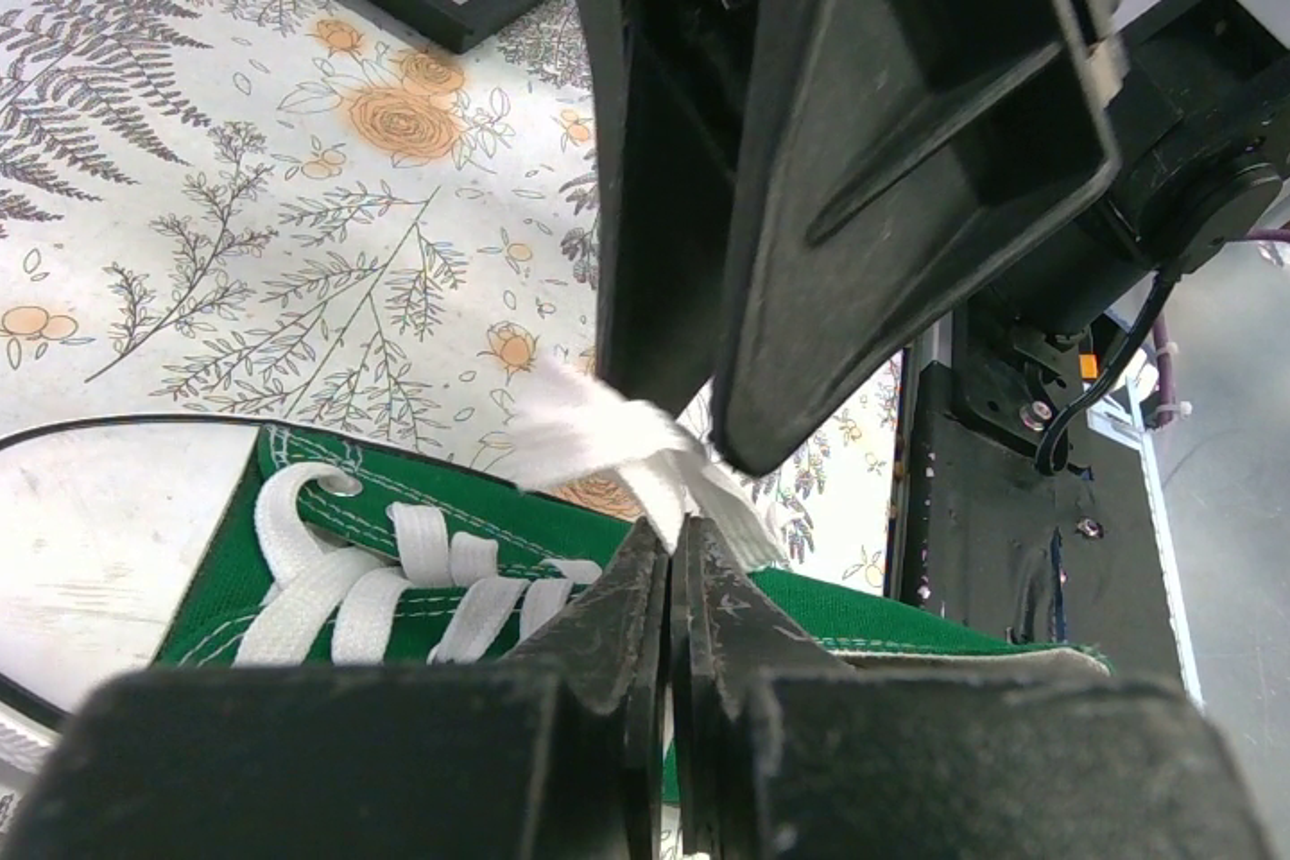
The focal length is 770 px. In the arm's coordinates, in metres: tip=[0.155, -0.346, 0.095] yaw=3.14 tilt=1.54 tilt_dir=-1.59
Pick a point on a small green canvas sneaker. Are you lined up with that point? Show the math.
Small green canvas sneaker: pixel (189, 538)
Where the gripper would land if lowered vertically: (680, 534)
Gap right in the image ≈ -0.090 m
Gap up in the image ≈ 0.003 m
Image right, in the arm's axes = (cos(yaw), sin(yaw)) = (cos(3.14), sin(3.14)) = (-1.000, 0.002)
Image up, in the arm's axes = (-sin(yaw), cos(yaw)) = (-0.002, -1.000)
Move = gap right × image right + gap up × image up = -0.090 × (-1.000, 0.002) + 0.003 × (-0.002, -1.000) = (0.090, -0.003) m
Target = tip + move = (0.155, -0.346) + (0.090, -0.003) = (0.245, -0.349) m
Length of the move = √(0.090² + (-0.003)²) = 0.090 m
Lined up (within 0.02 m)? 0.090 ≥ 0.02, so no
